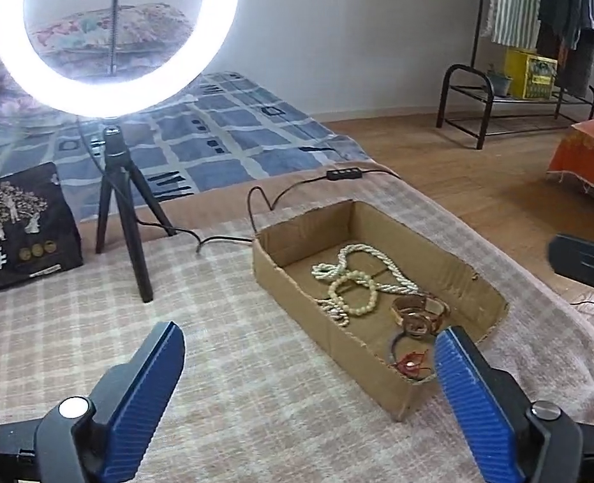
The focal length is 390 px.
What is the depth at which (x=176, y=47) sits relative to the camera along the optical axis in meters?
0.371

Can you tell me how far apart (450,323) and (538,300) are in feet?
0.479

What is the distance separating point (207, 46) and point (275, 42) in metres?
1.438

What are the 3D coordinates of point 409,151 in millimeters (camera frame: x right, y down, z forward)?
(516, -412, 1729)

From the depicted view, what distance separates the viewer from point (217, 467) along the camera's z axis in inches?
11.35

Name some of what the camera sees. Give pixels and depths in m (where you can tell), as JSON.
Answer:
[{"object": "necklace", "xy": [361, 261]}, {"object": "box", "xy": [469, 296], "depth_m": 0.424}]

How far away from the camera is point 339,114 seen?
6.565 ft

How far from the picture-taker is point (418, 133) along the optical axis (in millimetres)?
1922

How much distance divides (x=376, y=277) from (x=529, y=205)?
122.2 centimetres

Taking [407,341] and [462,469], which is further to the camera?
[407,341]

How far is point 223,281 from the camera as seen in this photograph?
1.585ft

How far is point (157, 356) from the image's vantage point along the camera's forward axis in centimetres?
9.9

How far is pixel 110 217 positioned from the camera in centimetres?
58.9

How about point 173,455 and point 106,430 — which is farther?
point 173,455

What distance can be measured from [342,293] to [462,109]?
87.94 inches

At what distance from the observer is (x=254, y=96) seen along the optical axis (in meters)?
1.249

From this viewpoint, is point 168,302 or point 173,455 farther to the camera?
point 168,302

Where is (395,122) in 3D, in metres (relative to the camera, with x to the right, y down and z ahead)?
(0.543, -0.651, 2.053)
